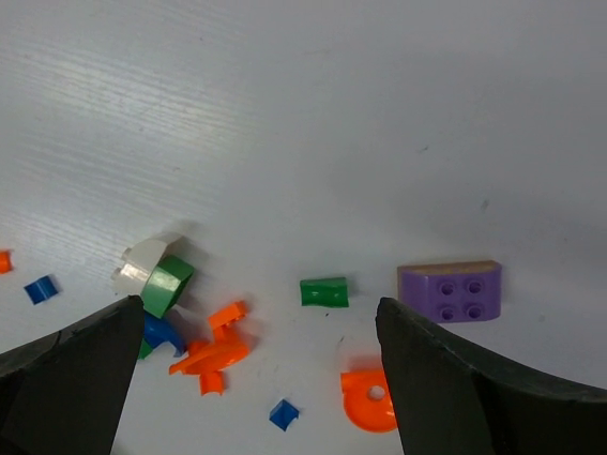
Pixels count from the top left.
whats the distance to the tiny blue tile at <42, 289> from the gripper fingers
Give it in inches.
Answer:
9
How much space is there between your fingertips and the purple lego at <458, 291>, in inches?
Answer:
6
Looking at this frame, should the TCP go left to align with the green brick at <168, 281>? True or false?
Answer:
True.
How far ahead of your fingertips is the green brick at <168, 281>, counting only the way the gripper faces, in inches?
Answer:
3
